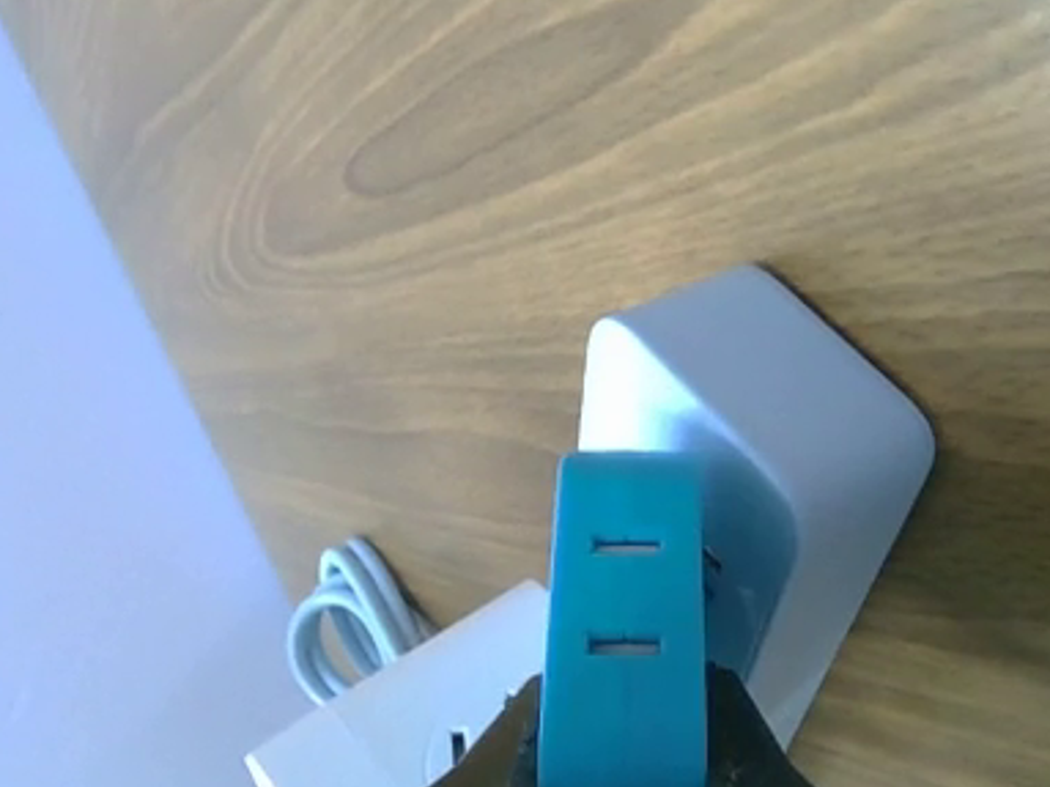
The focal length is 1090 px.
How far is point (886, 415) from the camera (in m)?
0.137
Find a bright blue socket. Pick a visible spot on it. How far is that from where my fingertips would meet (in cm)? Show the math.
Where the fingertips would meet: pixel (638, 694), depth ~ 14.9 cm
Bright blue socket: pixel (626, 656), depth ~ 11.2 cm
Forward = object depth - fingertip depth = 11.2 - 14.9 = -3.7 cm
Right of the fingertips ~ 0.0 cm
Down from the fingertips ~ -0.9 cm
Total distance = sqrt(forward**2 + right**2 + down**2) = sqrt((-3.7)**2 + 0.0**2 + (-0.9)**2) = 3.8 cm
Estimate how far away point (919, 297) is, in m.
0.132
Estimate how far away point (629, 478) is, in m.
0.126
